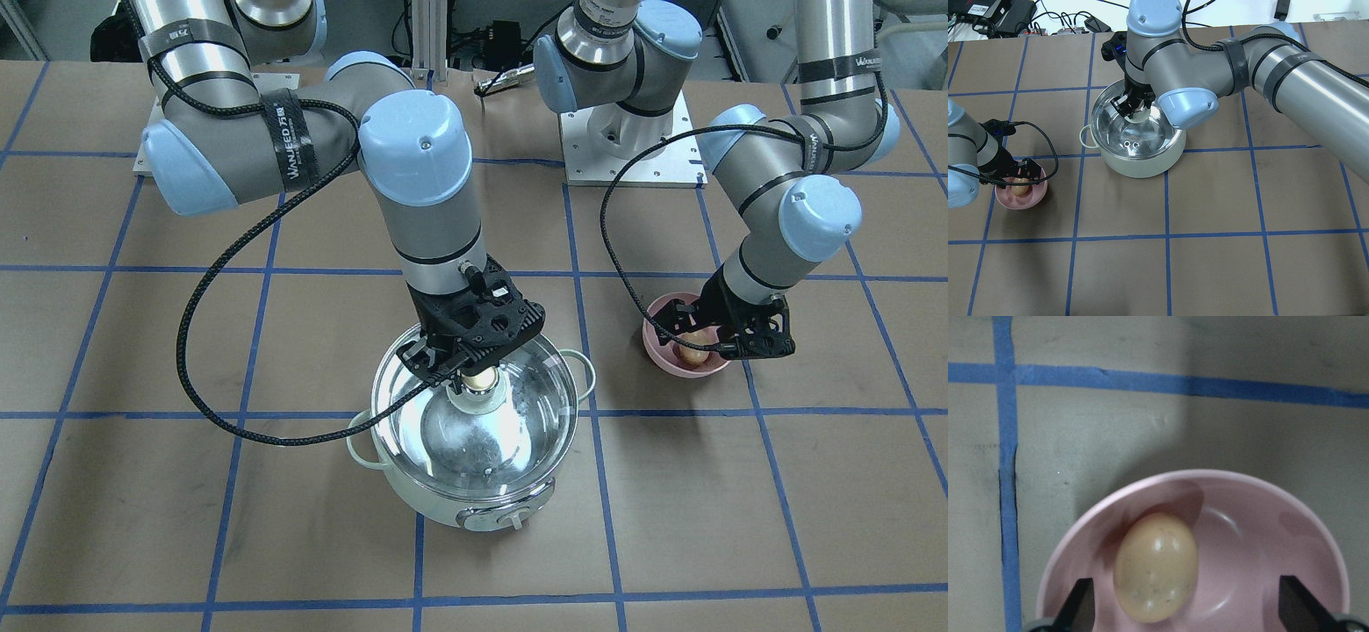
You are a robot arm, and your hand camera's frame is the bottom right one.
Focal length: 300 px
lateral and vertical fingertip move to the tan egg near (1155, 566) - Left 1.5 cm; up 1.6 cm.
